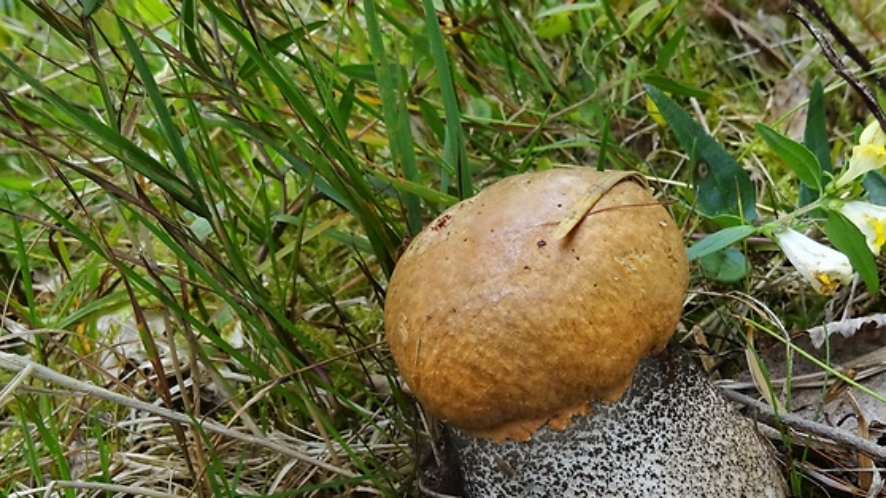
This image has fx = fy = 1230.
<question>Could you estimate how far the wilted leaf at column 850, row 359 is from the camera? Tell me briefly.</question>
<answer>The wilted leaf at column 850, row 359 sits 24.4 cm from the camera.</answer>
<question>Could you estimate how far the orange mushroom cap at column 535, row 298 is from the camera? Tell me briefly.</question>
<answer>The orange mushroom cap at column 535, row 298 sits 18.7 cm from the camera.</answer>
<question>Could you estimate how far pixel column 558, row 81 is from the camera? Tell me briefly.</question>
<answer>Pixel column 558, row 81 sits 27.0 cm from the camera.</answer>
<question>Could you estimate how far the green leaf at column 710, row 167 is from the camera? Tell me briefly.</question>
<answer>The green leaf at column 710, row 167 sits 23.1 cm from the camera.</answer>
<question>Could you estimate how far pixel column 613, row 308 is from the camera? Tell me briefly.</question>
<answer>Pixel column 613, row 308 sits 19.0 cm from the camera.</answer>
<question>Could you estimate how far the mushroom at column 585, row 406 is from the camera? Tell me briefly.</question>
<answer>The mushroom at column 585, row 406 sits 19.9 cm from the camera.</answer>
